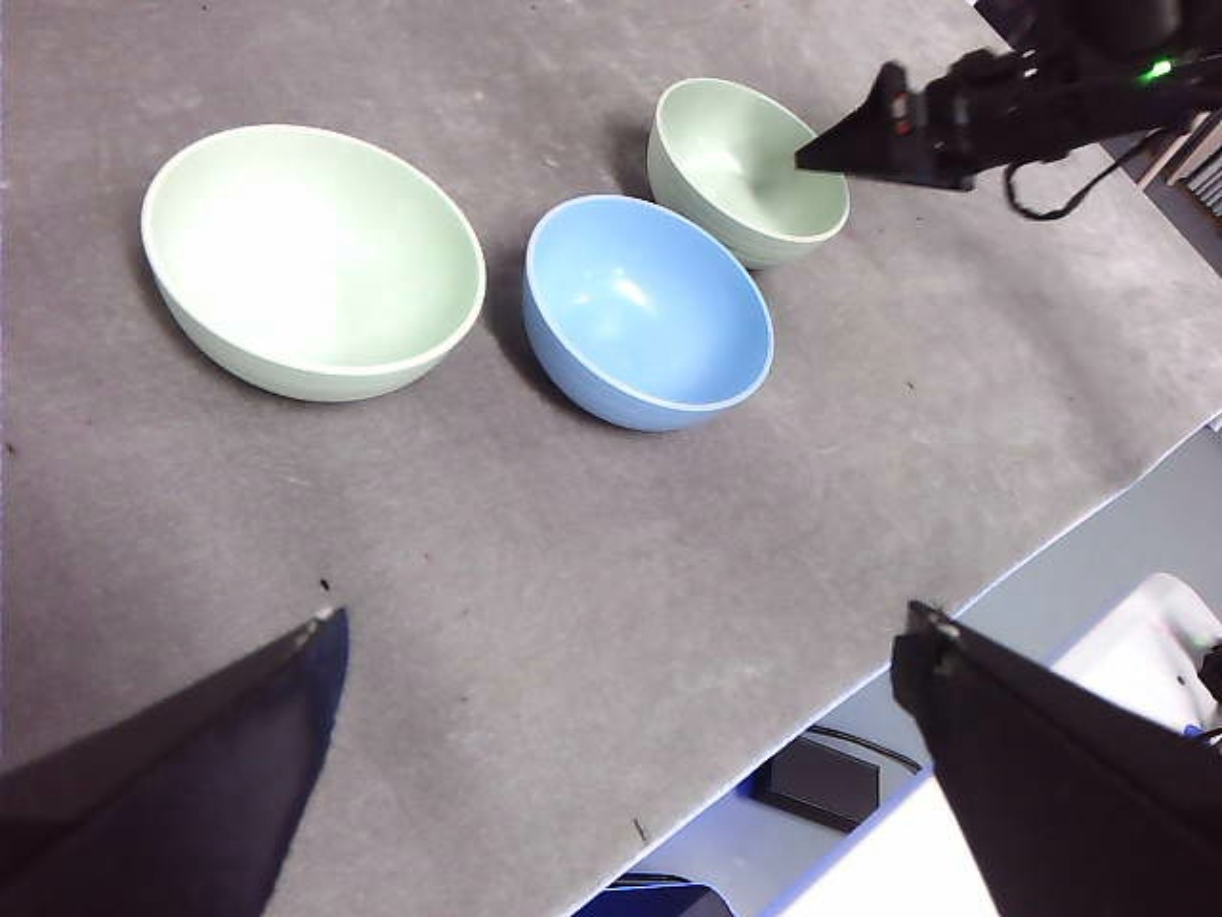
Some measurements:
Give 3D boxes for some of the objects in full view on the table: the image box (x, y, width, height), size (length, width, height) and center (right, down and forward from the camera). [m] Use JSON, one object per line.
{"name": "light green bowl", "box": [141, 124, 344, 277], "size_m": [0.134, 0.134, 0.056], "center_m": [-0.130, -0.079, 0.393]}
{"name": "blue bowl", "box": [525, 195, 248, 237], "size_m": [0.139, 0.129, 0.058], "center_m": [0.013, -0.067, 0.456]}

